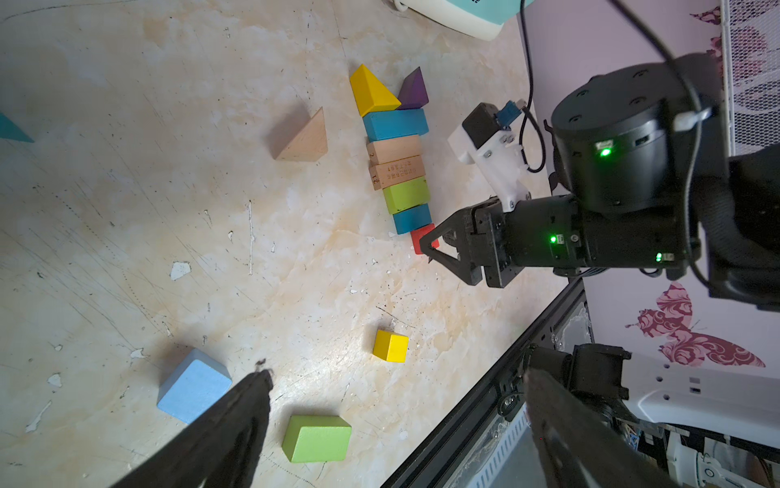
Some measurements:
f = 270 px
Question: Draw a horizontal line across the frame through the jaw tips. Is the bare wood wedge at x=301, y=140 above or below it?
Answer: Above.

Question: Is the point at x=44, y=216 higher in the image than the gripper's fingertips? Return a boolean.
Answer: True.

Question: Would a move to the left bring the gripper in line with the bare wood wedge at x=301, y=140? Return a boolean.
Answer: True

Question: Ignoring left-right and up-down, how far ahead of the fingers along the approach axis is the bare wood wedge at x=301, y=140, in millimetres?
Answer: Roughly 182 millimetres.

